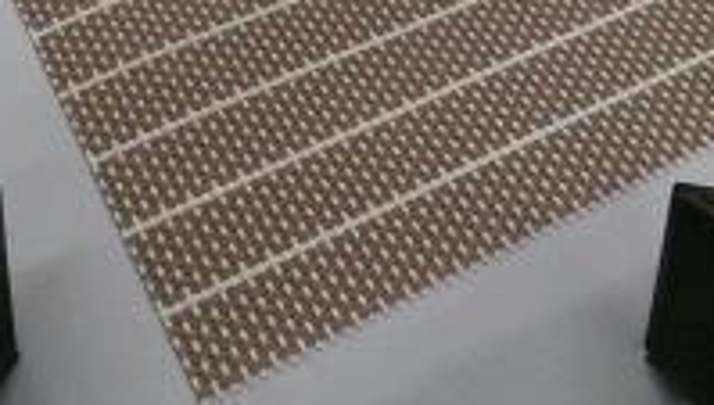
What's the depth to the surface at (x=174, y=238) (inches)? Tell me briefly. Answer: The surface at (x=174, y=238) appears at a camera distance of 4in.
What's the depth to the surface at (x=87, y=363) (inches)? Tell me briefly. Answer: The surface at (x=87, y=363) appears at a camera distance of 4in.
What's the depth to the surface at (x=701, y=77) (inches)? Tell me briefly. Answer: The surface at (x=701, y=77) appears at a camera distance of 5in.
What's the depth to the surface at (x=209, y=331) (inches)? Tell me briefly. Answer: The surface at (x=209, y=331) appears at a camera distance of 4in.
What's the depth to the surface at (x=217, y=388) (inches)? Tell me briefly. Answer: The surface at (x=217, y=388) appears at a camera distance of 4in.
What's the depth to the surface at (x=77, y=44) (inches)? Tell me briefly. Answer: The surface at (x=77, y=44) appears at a camera distance of 5in.
